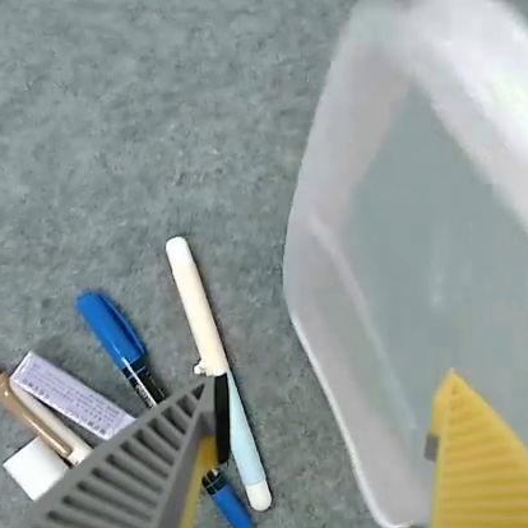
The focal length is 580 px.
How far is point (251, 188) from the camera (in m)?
0.308
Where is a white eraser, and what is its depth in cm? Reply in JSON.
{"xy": [36, 468], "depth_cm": 25.6}
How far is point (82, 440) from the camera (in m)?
0.269
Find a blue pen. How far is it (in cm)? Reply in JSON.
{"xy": [107, 322], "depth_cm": 27.4}
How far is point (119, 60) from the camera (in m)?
0.299
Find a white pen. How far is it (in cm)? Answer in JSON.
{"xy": [212, 364], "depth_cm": 28.5}
